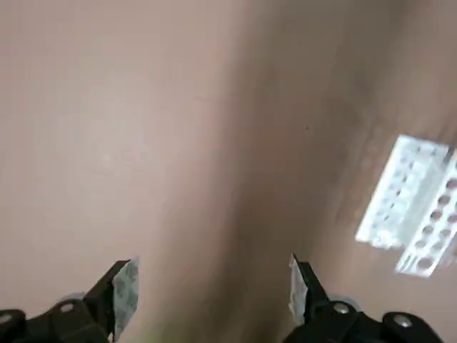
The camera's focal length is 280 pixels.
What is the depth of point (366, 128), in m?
0.482
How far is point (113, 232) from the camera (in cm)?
50.5
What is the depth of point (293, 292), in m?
0.148
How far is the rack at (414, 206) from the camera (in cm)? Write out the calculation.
True span ≈ 21.2 cm
Opposite edges: (399, 249), (445, 143)
Apparent span = √((445 − 399)² + (249 − 143)²) = 116 px
Depth = focal length × true span ÷ apparent span = 280 × 21.2 ÷ 116 = 51.2 cm
